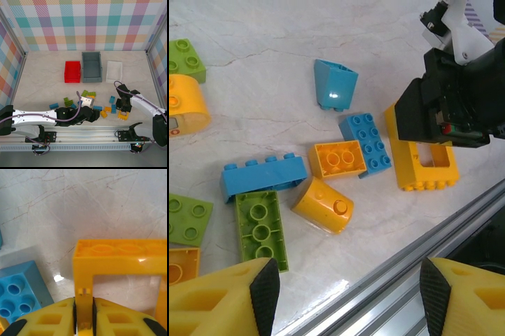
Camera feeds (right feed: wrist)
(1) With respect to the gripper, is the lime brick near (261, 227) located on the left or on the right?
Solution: Left
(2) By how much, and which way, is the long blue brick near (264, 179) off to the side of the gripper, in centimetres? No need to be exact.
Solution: Left: 6 centimetres
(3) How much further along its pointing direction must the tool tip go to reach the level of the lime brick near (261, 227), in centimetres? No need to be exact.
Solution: Approx. 10 centimetres
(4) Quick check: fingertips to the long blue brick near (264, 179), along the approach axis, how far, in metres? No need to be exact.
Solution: Approx. 0.12 metres
